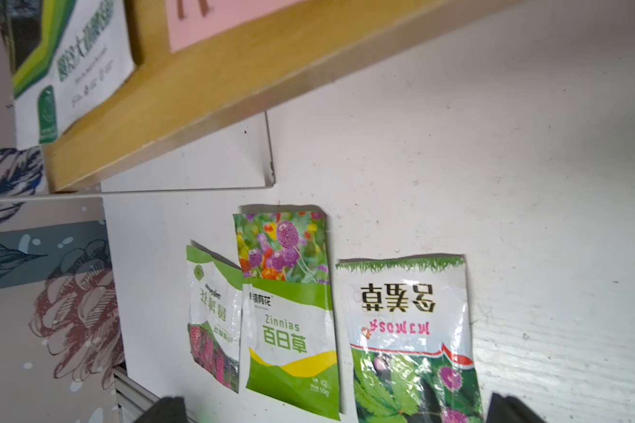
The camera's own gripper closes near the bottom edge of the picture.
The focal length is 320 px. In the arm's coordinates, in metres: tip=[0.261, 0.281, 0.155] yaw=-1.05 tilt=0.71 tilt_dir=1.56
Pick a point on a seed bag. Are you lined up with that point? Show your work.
Seed bag: pixel (402, 299)
Where the gripper would land, going straight down: (468, 289)
Error right in the picture ≈ -0.046 m
Error up in the picture ≈ -0.016 m
Picture right, in the arm's axes = (cos(yaw), sin(yaw)) = (cos(-1.05), sin(-1.05)) = (0.498, -0.867)
Picture up, in the arm's axes = (-sin(yaw), cos(yaw)) = (0.867, 0.498)
Move = error right × picture right + error up × picture up = -0.046 × (0.498, -0.867) + (-0.016) × (0.867, 0.498) = (-0.037, 0.032) m
Goal = tip + move = (0.261, 0.281) + (-0.037, 0.032) = (0.224, 0.313) m
Length of the move = √((-0.037)² + 0.032²) = 0.049 m
Lined up (within 0.02 m)? 0.049 ≥ 0.02, so no
